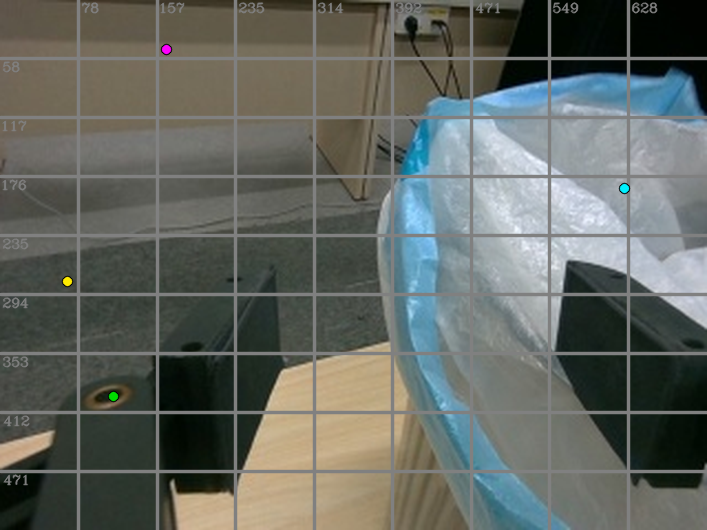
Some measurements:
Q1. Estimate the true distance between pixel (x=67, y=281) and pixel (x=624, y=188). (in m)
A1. Roughly 1.409 m.

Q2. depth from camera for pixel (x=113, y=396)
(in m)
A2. 0.066 m, roughly.

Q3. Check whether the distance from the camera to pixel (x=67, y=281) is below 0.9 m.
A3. no

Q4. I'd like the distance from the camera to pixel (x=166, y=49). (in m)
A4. The camera is 1.240 m from pixel (x=166, y=49).

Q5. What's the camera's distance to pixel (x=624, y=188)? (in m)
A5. 0.224 m, roughly.

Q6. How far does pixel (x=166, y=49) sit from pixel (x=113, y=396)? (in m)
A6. Around 1.376 m.

